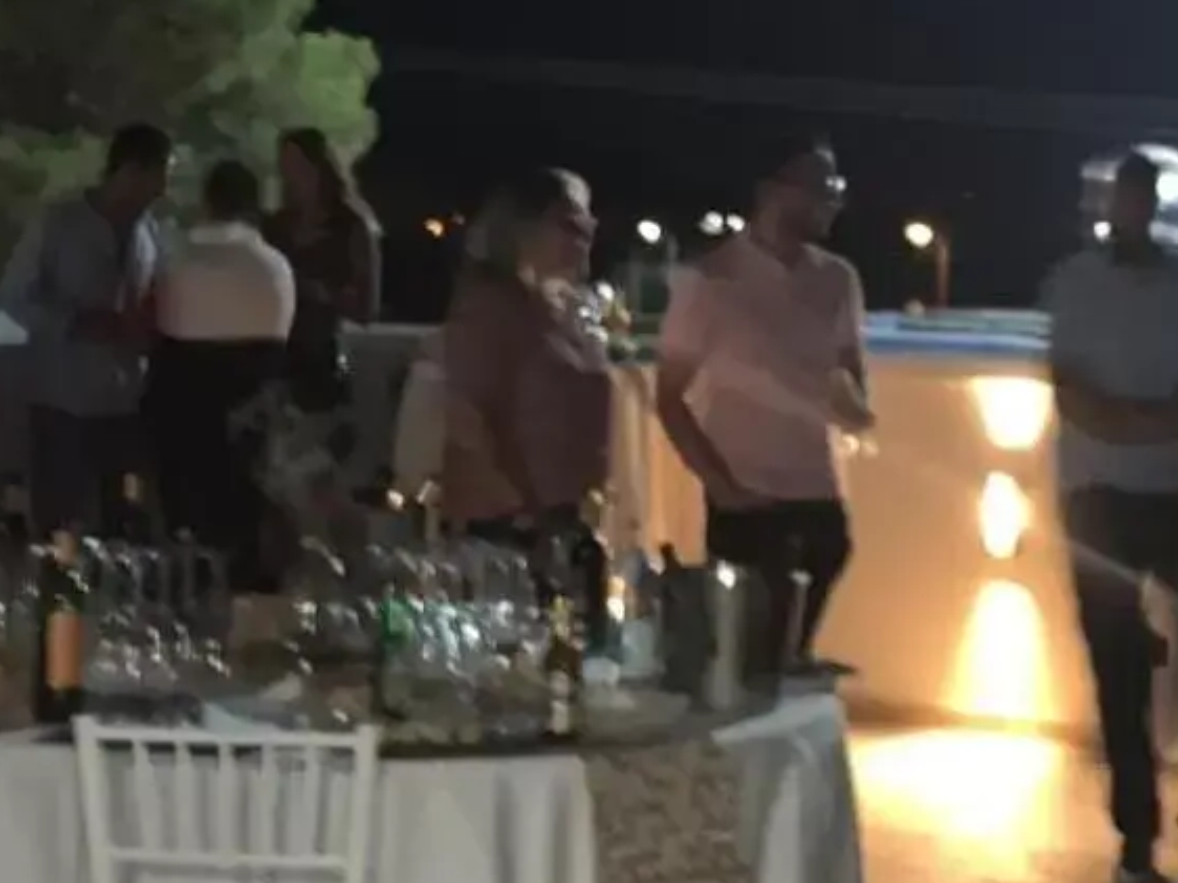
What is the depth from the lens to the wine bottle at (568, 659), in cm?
349.2
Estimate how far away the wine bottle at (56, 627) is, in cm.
346.9
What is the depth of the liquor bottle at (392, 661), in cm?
351.2
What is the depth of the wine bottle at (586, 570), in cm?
381.4
